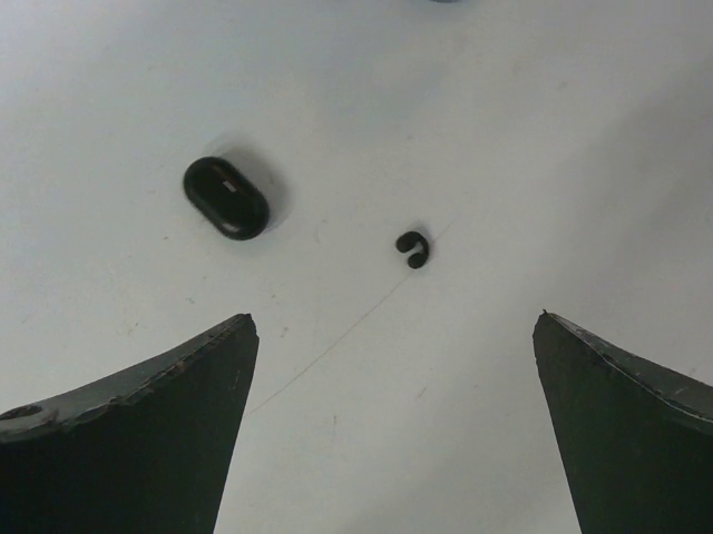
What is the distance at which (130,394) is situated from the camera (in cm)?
8.7

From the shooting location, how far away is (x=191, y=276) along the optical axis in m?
0.349

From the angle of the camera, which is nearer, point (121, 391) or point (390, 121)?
point (121, 391)

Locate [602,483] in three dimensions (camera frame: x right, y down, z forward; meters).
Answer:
(0.052, 0.046, 0.096)

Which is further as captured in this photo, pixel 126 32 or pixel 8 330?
pixel 126 32

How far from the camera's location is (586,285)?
1.120 ft

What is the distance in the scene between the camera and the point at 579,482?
0.358 feet

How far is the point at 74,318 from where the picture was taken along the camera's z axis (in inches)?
13.65

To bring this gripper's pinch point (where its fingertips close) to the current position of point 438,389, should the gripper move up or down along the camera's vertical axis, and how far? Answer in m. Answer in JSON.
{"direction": "down", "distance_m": 0.069}

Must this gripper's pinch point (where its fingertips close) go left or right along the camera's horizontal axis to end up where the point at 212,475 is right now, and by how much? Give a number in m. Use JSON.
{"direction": "left", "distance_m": 0.046}

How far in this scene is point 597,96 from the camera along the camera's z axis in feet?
1.178

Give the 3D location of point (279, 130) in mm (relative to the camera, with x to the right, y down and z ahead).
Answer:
(-56, -101, 360)

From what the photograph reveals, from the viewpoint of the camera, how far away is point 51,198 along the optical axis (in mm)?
357

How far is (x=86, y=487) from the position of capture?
7.1cm

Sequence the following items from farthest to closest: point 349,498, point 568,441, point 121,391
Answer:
1. point 349,498
2. point 568,441
3. point 121,391

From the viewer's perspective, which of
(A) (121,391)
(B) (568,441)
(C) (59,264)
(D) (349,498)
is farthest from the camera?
(C) (59,264)

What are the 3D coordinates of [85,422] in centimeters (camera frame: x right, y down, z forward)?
(-3.9, 2.2, 7.1)

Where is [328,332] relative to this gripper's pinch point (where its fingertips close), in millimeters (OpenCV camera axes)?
(-31, 28, 193)

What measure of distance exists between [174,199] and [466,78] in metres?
0.236

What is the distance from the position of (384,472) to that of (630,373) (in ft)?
0.885

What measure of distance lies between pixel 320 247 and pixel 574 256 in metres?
0.188

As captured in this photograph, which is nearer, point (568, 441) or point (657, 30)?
point (568, 441)

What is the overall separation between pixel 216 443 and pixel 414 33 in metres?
0.344

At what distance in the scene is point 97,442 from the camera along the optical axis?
7.4 cm

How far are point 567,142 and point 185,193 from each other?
0.926 feet

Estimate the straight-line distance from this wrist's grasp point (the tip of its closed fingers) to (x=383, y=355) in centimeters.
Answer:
19.5

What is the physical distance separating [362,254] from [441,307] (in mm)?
69
